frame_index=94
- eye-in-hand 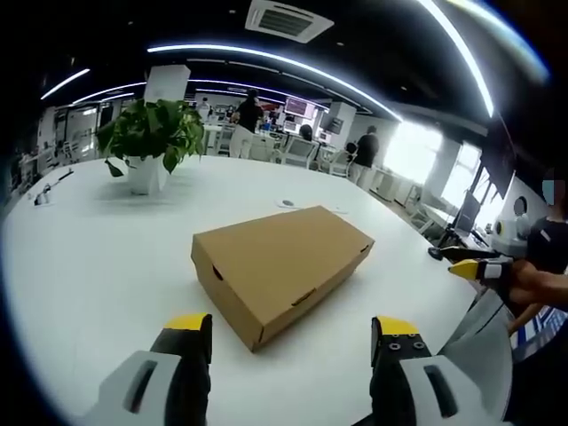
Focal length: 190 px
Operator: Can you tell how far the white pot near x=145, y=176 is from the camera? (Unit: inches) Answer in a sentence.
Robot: Seen from the camera, the white pot near x=145, y=176 lies at a depth of 15.8 inches.
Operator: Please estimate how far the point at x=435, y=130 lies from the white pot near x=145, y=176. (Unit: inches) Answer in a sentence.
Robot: The distance of the point at x=435, y=130 from the white pot near x=145, y=176 is about 202.7 inches.
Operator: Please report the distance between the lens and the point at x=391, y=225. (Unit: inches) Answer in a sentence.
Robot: The camera's distance to the point at x=391, y=225 comes out to 29.7 inches.
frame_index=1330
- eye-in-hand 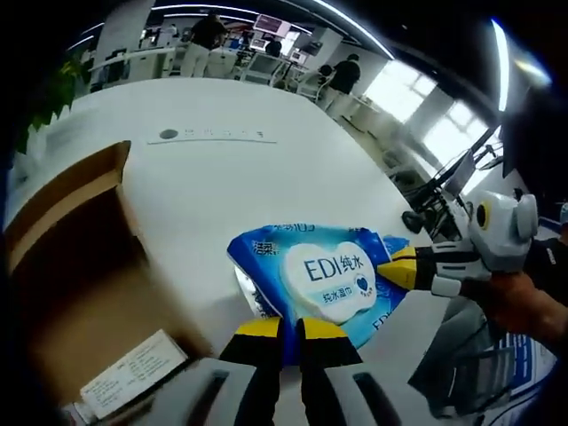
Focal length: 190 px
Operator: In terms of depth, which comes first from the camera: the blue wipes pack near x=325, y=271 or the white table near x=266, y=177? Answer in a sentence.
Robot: Between the white table near x=266, y=177 and the blue wipes pack near x=325, y=271, the nearer to the camera turns out to be the blue wipes pack.
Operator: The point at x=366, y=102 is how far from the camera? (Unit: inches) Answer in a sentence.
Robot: From the lens, the point at x=366, y=102 is about 128.4 inches away.
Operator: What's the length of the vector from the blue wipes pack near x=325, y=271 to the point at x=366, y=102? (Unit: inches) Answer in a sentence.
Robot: The real-world distance between the blue wipes pack near x=325, y=271 and the point at x=366, y=102 is approximately 180.7 inches.
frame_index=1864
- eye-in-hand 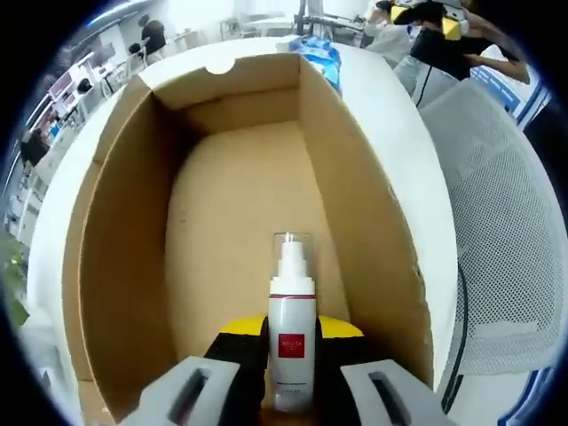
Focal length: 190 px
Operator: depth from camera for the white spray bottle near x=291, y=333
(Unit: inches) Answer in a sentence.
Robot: In this image, the depth of the white spray bottle near x=291, y=333 is roughly 3.7 inches.
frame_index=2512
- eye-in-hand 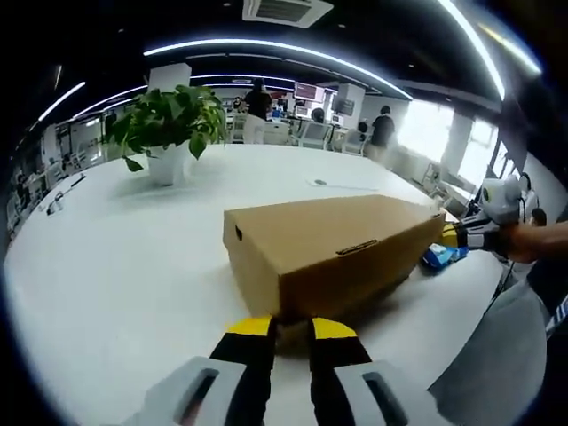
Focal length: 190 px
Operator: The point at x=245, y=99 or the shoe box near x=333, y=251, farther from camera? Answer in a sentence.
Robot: Of the point at x=245, y=99 and the shoe box near x=333, y=251, the one with the larger depth is the point at x=245, y=99.
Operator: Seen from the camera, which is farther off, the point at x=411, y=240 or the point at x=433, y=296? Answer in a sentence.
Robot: Depth comparison of the point at x=411, y=240 and the point at x=433, y=296: the farther is the point at x=433, y=296.
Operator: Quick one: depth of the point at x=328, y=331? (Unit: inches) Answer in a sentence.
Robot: Along the camera's viewing axis, the point at x=328, y=331 is 3.4 inches out.
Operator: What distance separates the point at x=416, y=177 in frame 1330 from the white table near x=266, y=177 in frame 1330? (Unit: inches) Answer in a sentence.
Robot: In the real scene, the point at x=416, y=177 in frame 1330 and the white table near x=266, y=177 in frame 1330 are separated by 78.4 inches, point to point.
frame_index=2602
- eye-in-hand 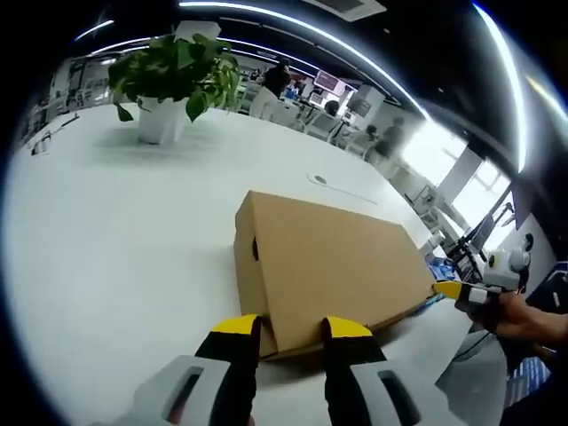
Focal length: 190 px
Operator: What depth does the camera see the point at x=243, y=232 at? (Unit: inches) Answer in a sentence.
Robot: The range from the camera to the point at x=243, y=232 is 7.0 inches.
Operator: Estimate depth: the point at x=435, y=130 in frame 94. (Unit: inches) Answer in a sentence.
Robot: The distance between the lens and the point at x=435, y=130 in frame 94 is 118.4 inches.
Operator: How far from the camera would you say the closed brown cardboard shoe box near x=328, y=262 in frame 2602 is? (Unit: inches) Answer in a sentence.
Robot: From the lens, the closed brown cardboard shoe box near x=328, y=262 in frame 2602 is about 6.0 inches away.
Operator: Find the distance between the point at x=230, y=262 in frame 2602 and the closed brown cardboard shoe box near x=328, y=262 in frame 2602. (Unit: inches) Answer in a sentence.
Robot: The distance separating the point at x=230, y=262 in frame 2602 and the closed brown cardboard shoe box near x=328, y=262 in frame 2602 is roughly 5.3 inches.
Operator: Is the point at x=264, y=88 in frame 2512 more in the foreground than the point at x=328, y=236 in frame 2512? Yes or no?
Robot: no
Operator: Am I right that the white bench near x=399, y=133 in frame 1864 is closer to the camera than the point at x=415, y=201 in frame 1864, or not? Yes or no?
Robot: no
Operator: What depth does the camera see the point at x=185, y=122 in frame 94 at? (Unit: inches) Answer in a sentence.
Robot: The camera sees the point at x=185, y=122 in frame 94 at a depth of 16.6 inches.
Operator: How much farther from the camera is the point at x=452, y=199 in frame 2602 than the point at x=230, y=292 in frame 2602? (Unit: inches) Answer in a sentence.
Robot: Seen from the camera, the point at x=452, y=199 in frame 2602 lies further off than the point at x=230, y=292 in frame 2602 by about 112.4 inches.
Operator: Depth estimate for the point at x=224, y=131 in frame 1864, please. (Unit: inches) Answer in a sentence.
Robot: The distance from the camera to the point at x=224, y=131 in frame 1864 is 7.4 inches.
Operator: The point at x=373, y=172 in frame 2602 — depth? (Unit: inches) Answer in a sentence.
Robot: The camera is separated from the point at x=373, y=172 in frame 2602 by 40.3 inches.
